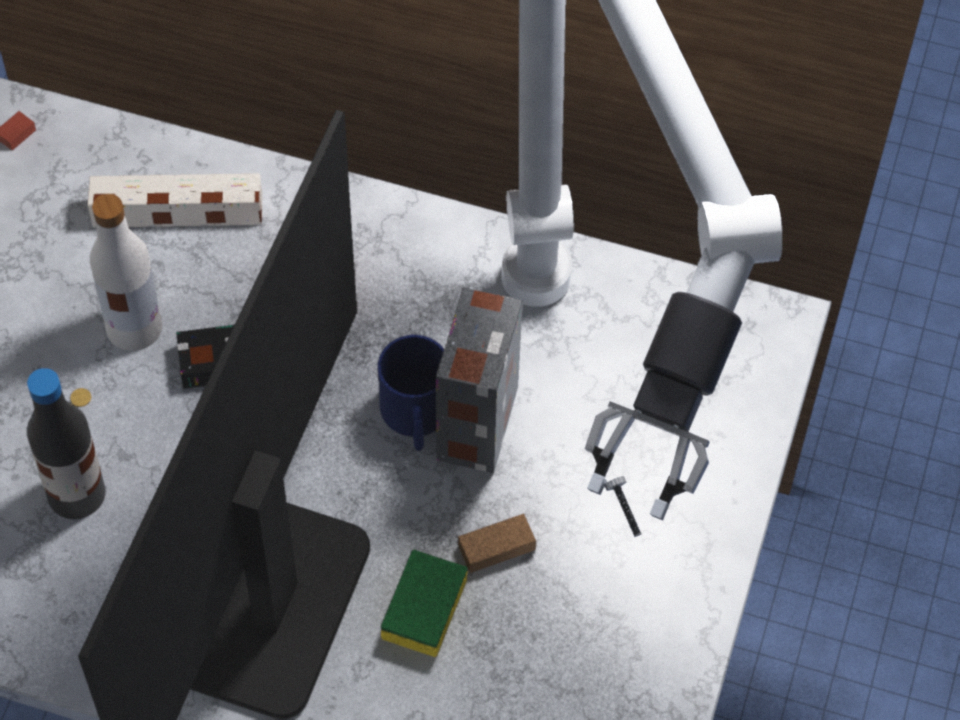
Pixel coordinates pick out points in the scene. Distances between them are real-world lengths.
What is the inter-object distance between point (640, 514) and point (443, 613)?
23.8cm

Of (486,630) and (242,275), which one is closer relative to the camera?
(486,630)

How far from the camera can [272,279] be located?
2.039m

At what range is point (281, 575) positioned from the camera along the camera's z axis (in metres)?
2.300

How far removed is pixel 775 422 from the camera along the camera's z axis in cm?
249.5

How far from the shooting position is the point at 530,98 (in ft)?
7.610

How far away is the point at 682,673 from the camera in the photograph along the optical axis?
7.716 feet

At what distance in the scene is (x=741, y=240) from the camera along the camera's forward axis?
6.642 feet

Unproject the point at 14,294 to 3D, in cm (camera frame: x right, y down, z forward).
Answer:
(-50.1, -7.0, 256.3)

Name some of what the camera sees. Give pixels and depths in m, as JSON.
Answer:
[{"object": "mug", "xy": [409, 386], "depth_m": 2.507}, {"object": "coin", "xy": [80, 397], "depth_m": 2.498}]

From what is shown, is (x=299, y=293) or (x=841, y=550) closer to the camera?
(x=299, y=293)

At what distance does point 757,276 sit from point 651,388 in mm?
878

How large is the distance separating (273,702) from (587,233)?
83.0cm

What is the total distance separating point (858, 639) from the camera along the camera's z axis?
10.486 ft

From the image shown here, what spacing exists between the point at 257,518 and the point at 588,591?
1.346ft

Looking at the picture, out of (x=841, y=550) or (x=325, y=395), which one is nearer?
(x=325, y=395)

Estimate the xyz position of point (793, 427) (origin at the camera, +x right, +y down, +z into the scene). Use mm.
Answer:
(328, 71, 2492)

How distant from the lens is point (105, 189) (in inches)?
101.50
